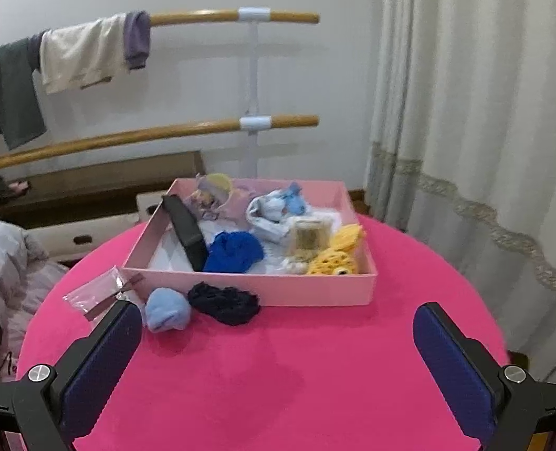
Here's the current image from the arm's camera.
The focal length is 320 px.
1. Would you say point (x=16, y=154) lies more than 93 in from where the camera is?
Nope
2. Distance, point (x=232, y=294) to point (x=376, y=103)? Roughly is fine.
~68 in
3. I'd like to know which is nearer the camera: point (x=201, y=112) or point (x=129, y=318).
Point (x=129, y=318)
4. What's the range from the camera to point (x=88, y=11)? Roughly is fine.
~42 in
5. how far between point (x=88, y=11) and point (x=397, y=299)
Roughly is fine.
~65 in
6. Which is further into the scene, point (x=232, y=294) or point (x=376, y=103)?
Point (x=376, y=103)
